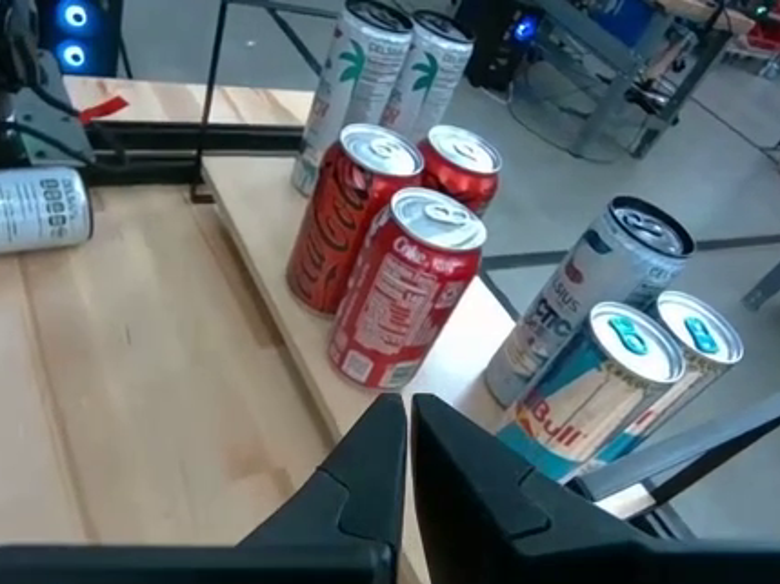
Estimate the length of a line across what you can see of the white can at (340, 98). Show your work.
Real size ≈ 5.3 cm
Endpoints: (316, 90), (382, 112)
Size in the image = sqrt((382 - 316)^2 + (112 - 90)^2) = 70 px
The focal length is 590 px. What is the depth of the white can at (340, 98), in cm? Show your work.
Distance from the camera = focal length * real size / size in the image = 590 * 5.3 / 70 = 44.7 cm
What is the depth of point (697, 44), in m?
2.941
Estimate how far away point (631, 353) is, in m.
0.282
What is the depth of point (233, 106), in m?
0.677
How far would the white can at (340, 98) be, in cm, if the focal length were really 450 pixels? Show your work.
Distance from the camera = focal length * real size / size in the image = 450 * 5.3 / 70 = 34.1 cm
